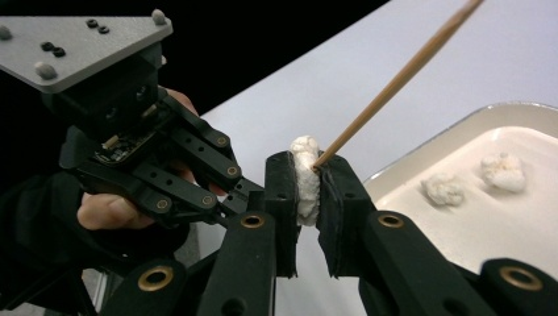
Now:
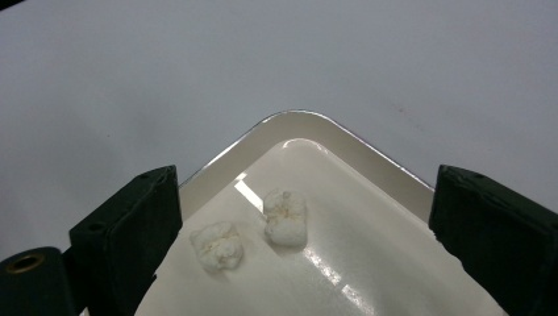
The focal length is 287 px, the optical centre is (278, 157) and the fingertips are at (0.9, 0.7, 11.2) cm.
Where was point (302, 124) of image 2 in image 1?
[514, 114]
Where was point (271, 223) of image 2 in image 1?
[491, 172]
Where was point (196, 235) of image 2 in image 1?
[427, 180]
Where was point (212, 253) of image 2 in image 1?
[441, 189]
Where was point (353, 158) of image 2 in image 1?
out of view
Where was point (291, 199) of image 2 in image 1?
[508, 158]
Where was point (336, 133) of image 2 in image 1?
[550, 117]
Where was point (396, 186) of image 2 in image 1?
out of view
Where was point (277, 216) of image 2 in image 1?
[495, 170]
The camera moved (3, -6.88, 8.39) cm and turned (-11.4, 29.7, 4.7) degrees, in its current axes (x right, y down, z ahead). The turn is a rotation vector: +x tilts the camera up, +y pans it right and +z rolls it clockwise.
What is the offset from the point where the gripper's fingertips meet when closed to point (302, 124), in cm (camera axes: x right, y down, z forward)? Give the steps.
Same point in image 1: (514, 114)
Lens distortion: small
Without the rotation = (514, 114) rotated by (11.4, -29.7, -4.7) degrees = (327, 58)
Disparity in y = 58 - 124 = -66 px
Pixels from centre = 58 - 157 = -99 px
Depth = (focal length × move down - pixels from centre × move ahead) / disparity = (287 × (-6.88) - (-99) × 8.39) / (-66) = (-1974.56 - (-830.61)) / (-66) = -1143.95 / (-66) = 17.3 cm
Right of the camera = (x - centre x) × depth / focal length = (302 - 278) × 17.3 / 287 = 1.4 cm
Down from the camera = (y - centre y) × depth / focal length = (124 - 157) × 17.3 / 287 = -2.0 cm
Offset = (right, down, depth) - fingertips = (1.4, -2.0, 17.3) - (0.9, 0.7, 11.2) = (0.5, -2.7, 6.1) cm
Between the fingers? no
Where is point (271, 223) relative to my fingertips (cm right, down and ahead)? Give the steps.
Same point in image 1: (491, 172)
Lens distortion: small
Without the rotation = (491, 172) rotated by (11.4, -29.7, -4.7) degrees = (312, 107)
Disparity in y = 107 - 223 = -116 px
Pixels from centre = 107 - 157 = -50 px
Depth = (focal length × move down - pixels from centre × move ahead) / disparity = (287 × (-6.88) - (-50) × 8.39) / (-116) = (-1974.56 - (-419.5)) / (-116) = -1555.06 / (-116) = 13.4 cm
Right of the camera = (x - centre x) × depth / focal length = (271 - 278) × 13.4 / 287 = -0.3 cm
Down from the camera = (y - centre y) × depth / focal length = (223 - 157) × 13.4 / 287 = 3.1 cm
Offset = (right, down, depth) - fingertips = (-0.3, 3.1, 13.4) - (0.9, 0.7, 11.2) = (-1.2, 2.4, 2.2) cm
Between the fingers? no
